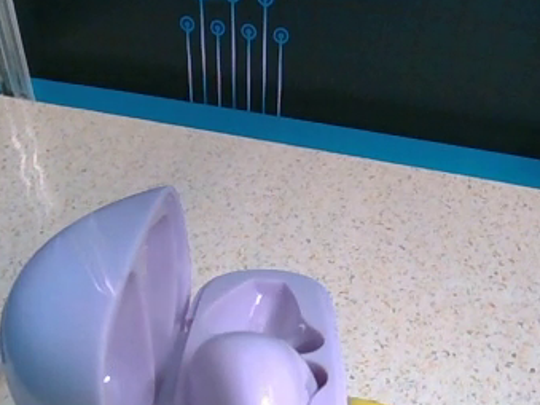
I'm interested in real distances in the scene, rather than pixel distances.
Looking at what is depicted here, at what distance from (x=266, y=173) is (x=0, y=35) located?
39.5 centimetres

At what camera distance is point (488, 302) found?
1.568ft

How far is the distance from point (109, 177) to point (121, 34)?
21.2 centimetres

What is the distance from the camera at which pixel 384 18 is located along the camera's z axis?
62.5cm

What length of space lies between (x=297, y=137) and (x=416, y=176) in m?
0.141

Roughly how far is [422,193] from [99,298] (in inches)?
21.86

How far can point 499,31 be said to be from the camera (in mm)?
598

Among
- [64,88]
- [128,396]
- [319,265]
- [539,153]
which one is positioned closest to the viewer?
[128,396]

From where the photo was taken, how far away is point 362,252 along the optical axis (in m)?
0.522

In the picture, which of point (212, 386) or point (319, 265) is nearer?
point (212, 386)

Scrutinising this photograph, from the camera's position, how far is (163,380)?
2.78 inches

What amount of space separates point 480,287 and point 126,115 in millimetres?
442

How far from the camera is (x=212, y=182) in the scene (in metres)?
0.603

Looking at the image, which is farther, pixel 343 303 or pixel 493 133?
pixel 493 133

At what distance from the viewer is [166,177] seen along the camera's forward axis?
60.9cm

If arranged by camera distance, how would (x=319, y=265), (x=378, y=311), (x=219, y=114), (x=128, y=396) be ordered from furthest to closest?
(x=219, y=114) > (x=319, y=265) > (x=378, y=311) > (x=128, y=396)

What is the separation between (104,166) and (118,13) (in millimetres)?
203

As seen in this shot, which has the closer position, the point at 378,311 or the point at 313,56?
the point at 378,311

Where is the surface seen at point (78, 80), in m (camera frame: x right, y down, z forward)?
(-0.244, -0.156, 0.786)

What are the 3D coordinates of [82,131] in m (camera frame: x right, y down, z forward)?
(-0.208, -0.078, 0.680)

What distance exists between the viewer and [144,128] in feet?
2.244

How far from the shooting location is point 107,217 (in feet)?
0.237

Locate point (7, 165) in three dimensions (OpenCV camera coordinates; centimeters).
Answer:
(-26.9, -3.8, 62.5)
